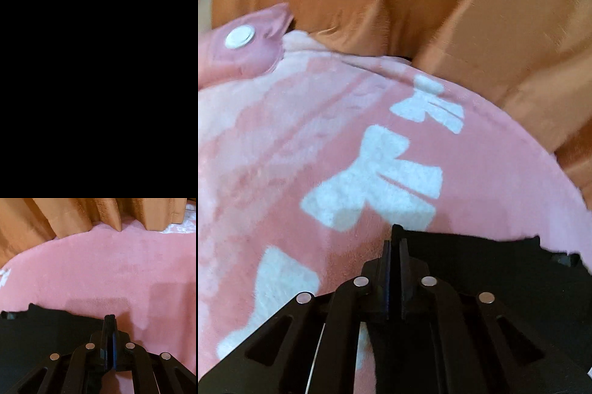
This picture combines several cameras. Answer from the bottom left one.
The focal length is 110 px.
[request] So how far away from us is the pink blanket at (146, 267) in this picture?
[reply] around 6.3 in
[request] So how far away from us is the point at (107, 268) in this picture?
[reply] around 7.3 in
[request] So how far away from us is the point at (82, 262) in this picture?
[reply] around 8.2 in
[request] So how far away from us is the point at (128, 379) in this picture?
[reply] around 4.0 in
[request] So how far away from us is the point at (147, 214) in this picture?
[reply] around 6.6 in
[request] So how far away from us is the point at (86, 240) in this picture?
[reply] around 9.3 in
